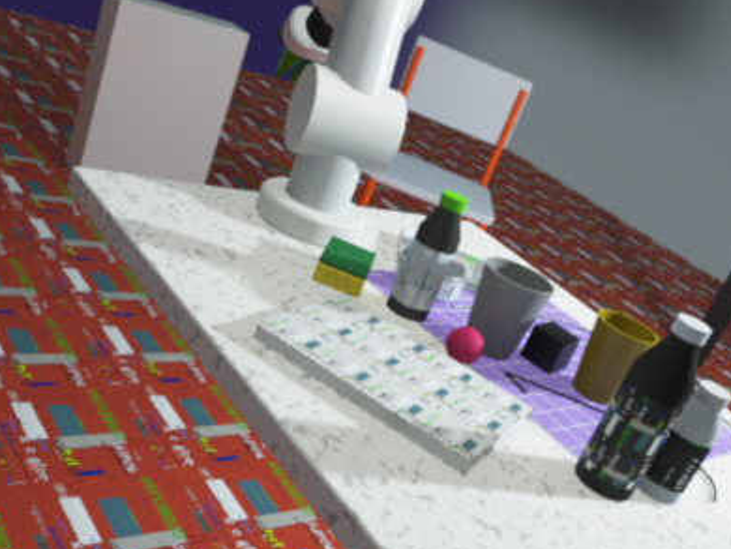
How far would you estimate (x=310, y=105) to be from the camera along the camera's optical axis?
100.6cm

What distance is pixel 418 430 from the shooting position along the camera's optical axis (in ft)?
2.335

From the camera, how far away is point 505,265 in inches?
37.89

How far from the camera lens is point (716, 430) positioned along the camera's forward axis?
748 mm

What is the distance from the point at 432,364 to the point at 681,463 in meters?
0.248

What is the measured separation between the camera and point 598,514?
71.5 centimetres

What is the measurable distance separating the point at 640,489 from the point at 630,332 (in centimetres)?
22.3

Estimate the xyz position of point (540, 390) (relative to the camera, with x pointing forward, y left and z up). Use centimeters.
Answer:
(90.4, -18.6, -12.3)

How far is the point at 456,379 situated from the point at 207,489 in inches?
42.70

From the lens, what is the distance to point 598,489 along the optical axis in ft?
2.434

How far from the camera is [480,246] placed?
131.6cm

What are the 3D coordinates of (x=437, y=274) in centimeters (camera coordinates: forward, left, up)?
(93.0, -7.8, 0.0)

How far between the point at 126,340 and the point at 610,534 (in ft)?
5.566

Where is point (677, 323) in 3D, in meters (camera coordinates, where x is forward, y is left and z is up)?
(0.708, -0.261, -0.040)

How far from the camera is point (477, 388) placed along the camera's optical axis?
2.687ft

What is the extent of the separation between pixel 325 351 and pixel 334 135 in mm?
329

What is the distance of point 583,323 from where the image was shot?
116.6 centimetres

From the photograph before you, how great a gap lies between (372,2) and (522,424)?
51.2 cm
